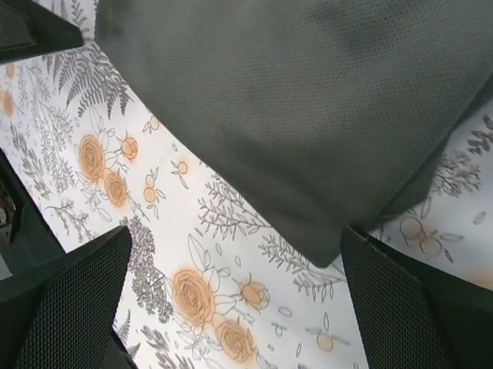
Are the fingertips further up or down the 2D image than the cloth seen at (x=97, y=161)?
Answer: down
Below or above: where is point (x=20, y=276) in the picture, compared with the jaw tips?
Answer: below
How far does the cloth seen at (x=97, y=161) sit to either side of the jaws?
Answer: left 11.4 cm
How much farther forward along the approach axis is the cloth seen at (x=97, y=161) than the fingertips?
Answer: roughly 12.8 cm
